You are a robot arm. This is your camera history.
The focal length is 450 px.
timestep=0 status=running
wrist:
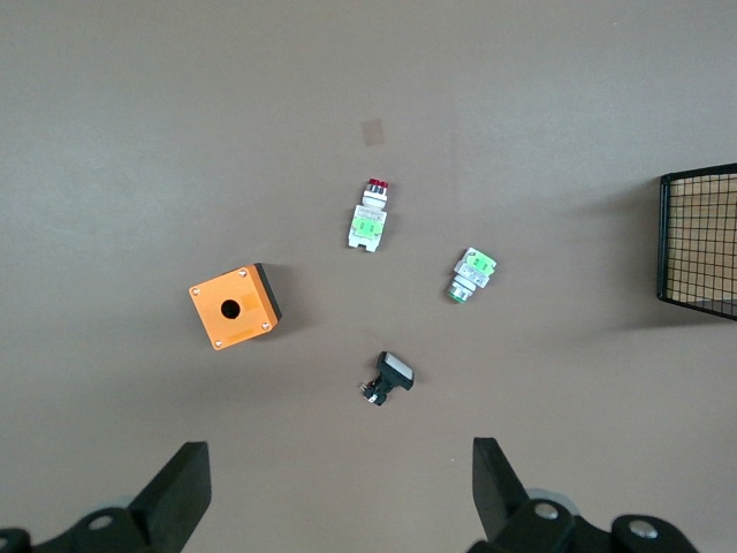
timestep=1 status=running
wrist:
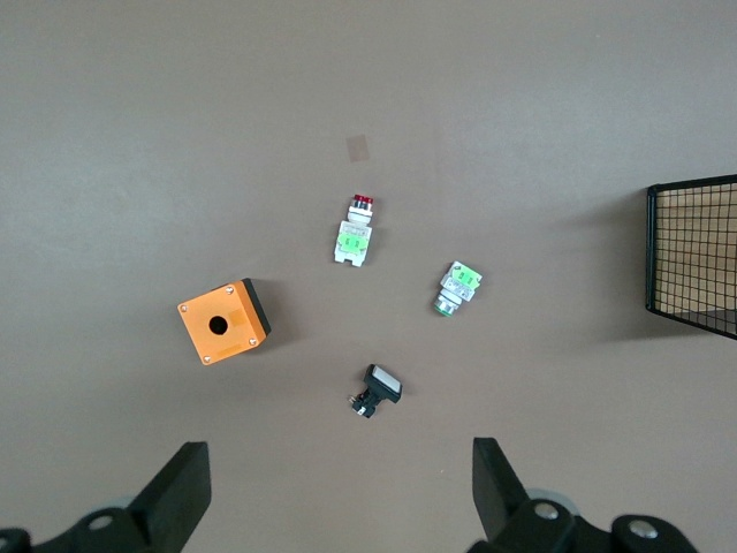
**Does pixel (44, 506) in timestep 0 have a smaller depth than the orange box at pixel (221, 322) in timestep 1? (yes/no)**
No

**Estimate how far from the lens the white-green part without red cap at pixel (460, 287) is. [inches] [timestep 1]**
21.1 inches

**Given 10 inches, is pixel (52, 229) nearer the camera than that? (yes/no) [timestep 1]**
No

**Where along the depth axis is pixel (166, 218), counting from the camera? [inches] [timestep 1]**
21.8 inches

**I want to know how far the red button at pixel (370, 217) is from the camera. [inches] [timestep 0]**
20.5 inches

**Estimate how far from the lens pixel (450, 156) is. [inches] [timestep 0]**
21.2 inches

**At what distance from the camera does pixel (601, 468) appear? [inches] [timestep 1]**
23.5 inches

